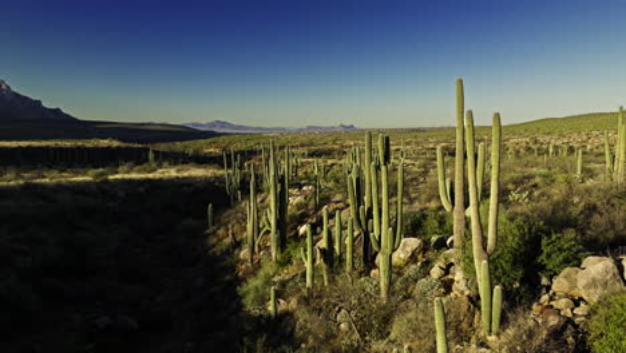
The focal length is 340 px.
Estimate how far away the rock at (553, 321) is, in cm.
505.5
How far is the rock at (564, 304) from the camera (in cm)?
535.9
